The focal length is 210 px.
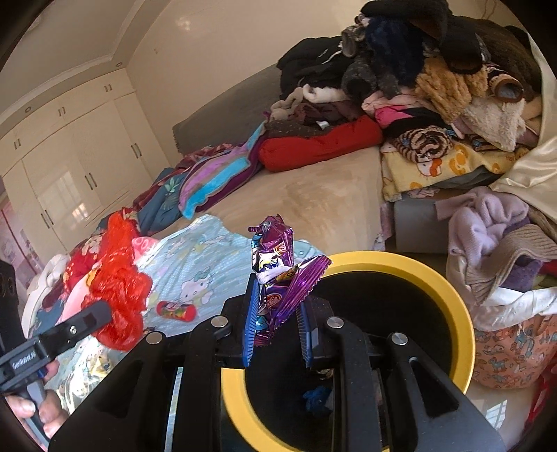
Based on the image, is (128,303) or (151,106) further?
(151,106)

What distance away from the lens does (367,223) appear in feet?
1.965

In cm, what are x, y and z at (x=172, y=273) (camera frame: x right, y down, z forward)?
(-26.5, 11.3, 48.7)

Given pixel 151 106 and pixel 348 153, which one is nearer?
pixel 348 153

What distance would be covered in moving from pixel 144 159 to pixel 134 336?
3.204 metres

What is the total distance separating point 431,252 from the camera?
64.5cm

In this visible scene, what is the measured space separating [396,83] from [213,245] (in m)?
0.741

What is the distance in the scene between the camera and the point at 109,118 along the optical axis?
1.991 metres

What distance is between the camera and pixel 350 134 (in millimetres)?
715

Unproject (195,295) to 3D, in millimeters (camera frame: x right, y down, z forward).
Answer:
(-166, 135, 397)

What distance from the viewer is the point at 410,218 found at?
65.9cm

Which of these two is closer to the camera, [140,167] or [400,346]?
[400,346]

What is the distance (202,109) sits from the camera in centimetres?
180.0

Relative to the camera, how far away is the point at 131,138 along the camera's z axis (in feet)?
7.598

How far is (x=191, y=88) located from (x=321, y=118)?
6.135 feet

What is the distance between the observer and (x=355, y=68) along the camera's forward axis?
584 millimetres

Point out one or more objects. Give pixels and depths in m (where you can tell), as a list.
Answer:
- bin [448, 306]: 0.160 m
- patterned laundry basket [511, 352]
- purple snack wrapper [276, 271]: 0.113 m

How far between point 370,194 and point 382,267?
1.512ft
